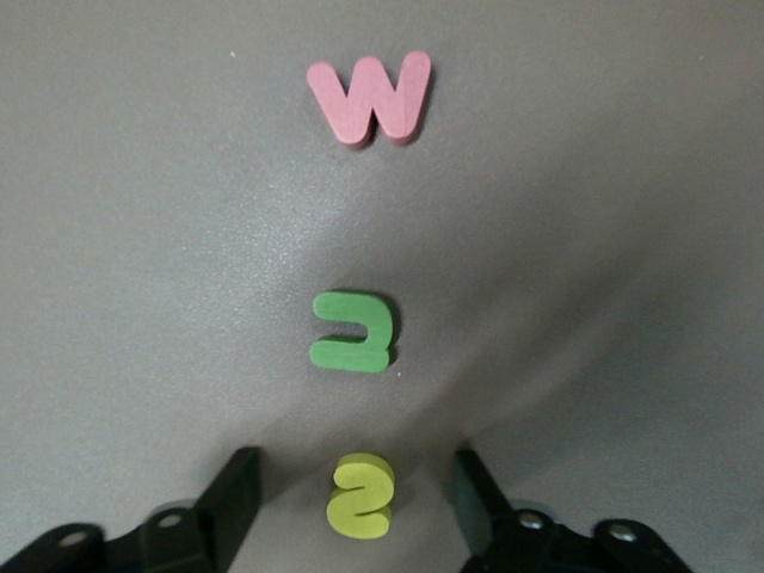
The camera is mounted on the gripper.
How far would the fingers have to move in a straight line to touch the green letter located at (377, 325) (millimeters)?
60
